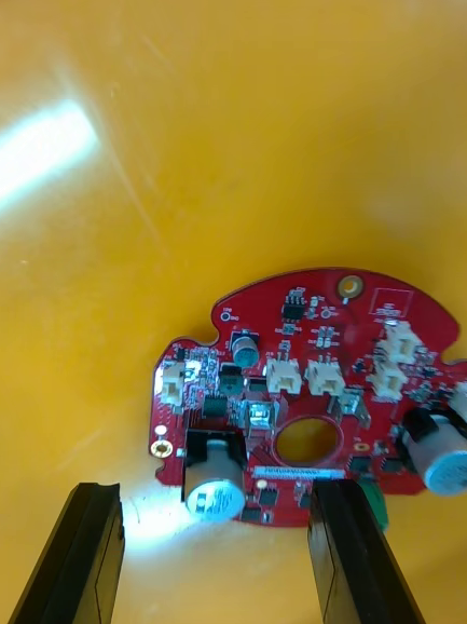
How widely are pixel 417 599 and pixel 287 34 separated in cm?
19.1

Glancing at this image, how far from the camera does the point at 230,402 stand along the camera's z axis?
11.7cm

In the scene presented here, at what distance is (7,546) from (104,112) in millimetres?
137

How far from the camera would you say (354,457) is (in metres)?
0.130

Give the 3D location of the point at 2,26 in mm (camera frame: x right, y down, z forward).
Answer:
(-54, -66, 93)

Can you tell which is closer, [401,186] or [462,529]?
[401,186]

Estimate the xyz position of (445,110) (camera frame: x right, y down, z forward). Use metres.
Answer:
(0.055, -0.052, 0.108)

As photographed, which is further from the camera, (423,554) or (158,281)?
(423,554)

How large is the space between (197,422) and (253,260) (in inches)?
1.88

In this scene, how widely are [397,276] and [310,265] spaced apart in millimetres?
26

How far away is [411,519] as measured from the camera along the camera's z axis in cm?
14.8

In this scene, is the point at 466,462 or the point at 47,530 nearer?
the point at 466,462

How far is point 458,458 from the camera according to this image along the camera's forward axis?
0.365ft

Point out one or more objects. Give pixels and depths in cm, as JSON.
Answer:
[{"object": "round red circuit board", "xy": [319, 393], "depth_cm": 10.9}]

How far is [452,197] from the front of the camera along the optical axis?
0.379ft

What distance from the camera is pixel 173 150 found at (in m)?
0.105

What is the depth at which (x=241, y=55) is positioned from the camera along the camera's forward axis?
3.94 inches

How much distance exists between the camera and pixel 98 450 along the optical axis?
0.129 metres
